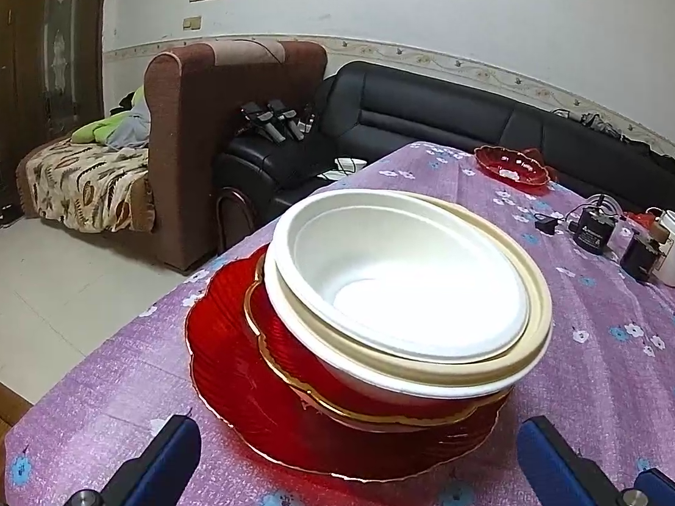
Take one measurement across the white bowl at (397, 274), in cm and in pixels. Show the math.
True size ≈ 12.8 cm
Edges: (281, 216), (520, 335)
Size in pixels = √((520 - 281)² + (335 - 216)²) = 267 px
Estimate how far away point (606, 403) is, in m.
0.268
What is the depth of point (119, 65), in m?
2.063
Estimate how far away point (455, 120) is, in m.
1.409
